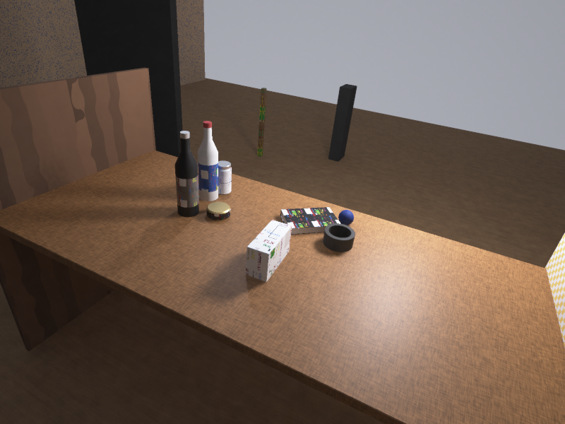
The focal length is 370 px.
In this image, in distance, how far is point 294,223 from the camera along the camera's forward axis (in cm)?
129.0

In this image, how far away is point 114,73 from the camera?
1.49 meters

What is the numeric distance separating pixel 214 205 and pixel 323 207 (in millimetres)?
414

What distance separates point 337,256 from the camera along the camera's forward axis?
118.7 cm

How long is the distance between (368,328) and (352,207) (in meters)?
1.97

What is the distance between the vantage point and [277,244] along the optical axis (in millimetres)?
1053

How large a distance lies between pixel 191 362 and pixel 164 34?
1.79m

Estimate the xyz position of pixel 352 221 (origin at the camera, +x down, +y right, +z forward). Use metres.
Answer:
(0.035, 0.254, 1.340)

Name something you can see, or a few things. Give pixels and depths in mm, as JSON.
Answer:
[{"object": "jar", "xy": [224, 177], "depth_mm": 1441}, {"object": "bottle", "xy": [186, 179], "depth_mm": 1242}, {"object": "box", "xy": [268, 250], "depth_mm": 1015}, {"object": "book", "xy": [308, 219], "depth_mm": 1323}]

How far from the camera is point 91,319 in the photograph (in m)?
1.69

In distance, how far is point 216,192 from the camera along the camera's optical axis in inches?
56.39

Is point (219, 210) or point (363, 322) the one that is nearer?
point (363, 322)

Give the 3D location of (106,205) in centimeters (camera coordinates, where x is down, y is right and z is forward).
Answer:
(-2.2, -63.8, 133.3)

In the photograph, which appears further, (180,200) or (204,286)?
(180,200)

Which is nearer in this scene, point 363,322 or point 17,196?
point 363,322

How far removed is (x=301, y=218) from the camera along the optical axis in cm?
132.3

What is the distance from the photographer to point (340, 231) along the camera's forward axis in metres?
1.27

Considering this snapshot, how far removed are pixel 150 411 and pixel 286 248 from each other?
0.82m
